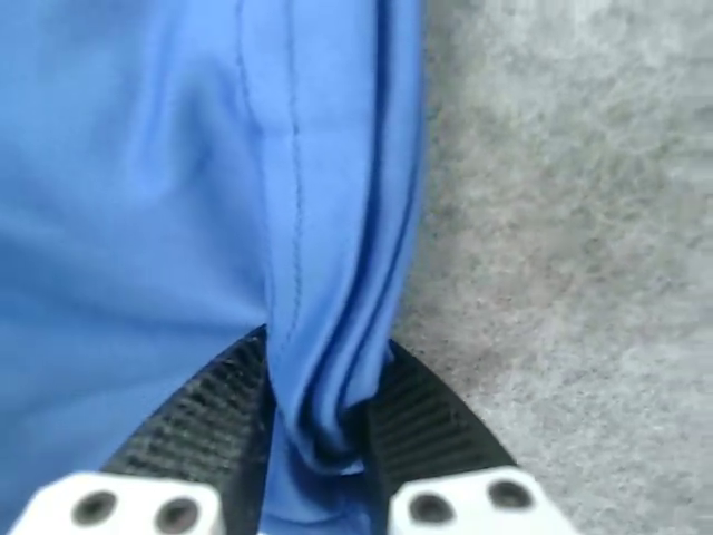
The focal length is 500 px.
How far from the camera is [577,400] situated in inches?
5.15

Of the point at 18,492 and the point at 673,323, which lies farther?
the point at 18,492

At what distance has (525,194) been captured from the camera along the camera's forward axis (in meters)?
0.100

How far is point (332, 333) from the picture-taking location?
10.0 centimetres

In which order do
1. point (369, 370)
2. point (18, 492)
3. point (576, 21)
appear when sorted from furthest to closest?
1. point (18, 492)
2. point (369, 370)
3. point (576, 21)

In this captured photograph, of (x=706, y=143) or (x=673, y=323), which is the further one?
(x=673, y=323)

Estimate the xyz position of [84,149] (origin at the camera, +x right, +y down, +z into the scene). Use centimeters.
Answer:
(-5.3, -2.2, 10.1)

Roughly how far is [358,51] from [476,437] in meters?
0.068

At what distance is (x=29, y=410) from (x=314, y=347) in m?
0.093

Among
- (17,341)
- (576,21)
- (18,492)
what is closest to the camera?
(576,21)

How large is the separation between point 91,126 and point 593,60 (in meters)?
0.093

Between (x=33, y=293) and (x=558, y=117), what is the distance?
12.1 cm

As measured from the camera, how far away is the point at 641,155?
0.312 feet

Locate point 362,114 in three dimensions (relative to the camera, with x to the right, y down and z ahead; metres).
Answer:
(0.002, -0.024, 0.083)

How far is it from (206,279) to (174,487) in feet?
0.168

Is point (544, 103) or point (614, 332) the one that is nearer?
point (544, 103)

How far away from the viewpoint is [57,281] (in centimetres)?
11.8

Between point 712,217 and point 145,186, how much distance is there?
115mm

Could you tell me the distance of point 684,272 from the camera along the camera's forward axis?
0.109 metres

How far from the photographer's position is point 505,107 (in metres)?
0.091

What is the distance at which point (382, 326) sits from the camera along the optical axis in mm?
101

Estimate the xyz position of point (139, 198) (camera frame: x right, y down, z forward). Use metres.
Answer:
(-0.044, -0.013, 0.106)

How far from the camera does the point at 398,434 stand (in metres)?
0.092
